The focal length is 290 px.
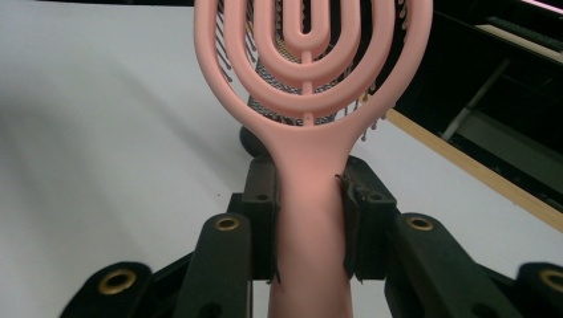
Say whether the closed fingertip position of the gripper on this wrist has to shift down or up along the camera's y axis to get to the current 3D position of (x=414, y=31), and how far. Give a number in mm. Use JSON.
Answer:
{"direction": "up", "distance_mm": 42}

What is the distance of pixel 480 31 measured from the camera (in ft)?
2.924

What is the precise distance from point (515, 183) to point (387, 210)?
218.4cm

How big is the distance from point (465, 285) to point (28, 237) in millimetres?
211

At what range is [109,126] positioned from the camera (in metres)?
0.249

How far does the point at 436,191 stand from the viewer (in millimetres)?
313

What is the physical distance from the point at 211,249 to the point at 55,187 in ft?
0.623

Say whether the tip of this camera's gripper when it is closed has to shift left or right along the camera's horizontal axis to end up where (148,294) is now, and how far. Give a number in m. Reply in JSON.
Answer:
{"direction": "left", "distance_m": 0.035}

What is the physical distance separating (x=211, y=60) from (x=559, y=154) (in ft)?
5.872

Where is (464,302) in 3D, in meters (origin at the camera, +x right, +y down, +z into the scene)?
(0.030, 0.024, 0.047)

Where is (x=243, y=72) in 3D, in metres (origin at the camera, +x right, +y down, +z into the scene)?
(-0.011, -0.027, 0.089)

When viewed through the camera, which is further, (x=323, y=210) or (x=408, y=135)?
(x=408, y=135)

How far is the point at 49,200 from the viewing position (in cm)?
18.4

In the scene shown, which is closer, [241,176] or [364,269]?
[364,269]

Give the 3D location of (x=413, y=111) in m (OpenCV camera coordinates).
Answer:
(0.755, -0.267, 1.637)

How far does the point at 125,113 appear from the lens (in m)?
0.267

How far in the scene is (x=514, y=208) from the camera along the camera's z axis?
330mm

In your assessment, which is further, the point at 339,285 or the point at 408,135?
the point at 408,135

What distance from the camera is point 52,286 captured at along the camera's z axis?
0.491 ft

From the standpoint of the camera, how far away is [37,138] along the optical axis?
0.714 ft

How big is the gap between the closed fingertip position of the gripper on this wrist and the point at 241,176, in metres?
0.142

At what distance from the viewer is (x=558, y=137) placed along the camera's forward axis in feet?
4.280

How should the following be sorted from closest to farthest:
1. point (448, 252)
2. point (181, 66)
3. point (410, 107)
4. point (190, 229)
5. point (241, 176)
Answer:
point (448, 252) → point (190, 229) → point (241, 176) → point (181, 66) → point (410, 107)

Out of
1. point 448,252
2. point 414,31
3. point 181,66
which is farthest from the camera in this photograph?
point 181,66

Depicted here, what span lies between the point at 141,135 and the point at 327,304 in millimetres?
226

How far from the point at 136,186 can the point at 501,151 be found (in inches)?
68.80

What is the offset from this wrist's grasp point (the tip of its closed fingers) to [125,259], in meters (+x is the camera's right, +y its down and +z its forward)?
(-0.101, 0.053, 0.058)
